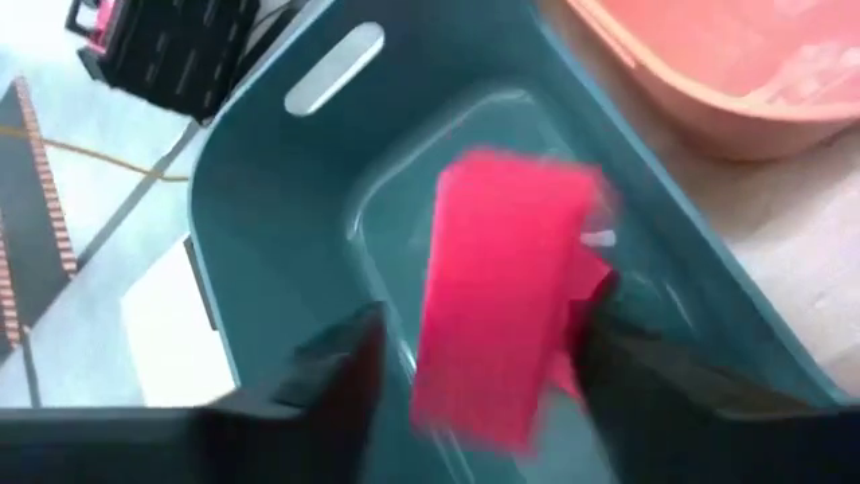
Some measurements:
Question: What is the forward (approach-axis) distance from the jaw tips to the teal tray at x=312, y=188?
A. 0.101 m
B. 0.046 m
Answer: A

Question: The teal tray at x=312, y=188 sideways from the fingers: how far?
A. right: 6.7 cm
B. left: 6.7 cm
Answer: B

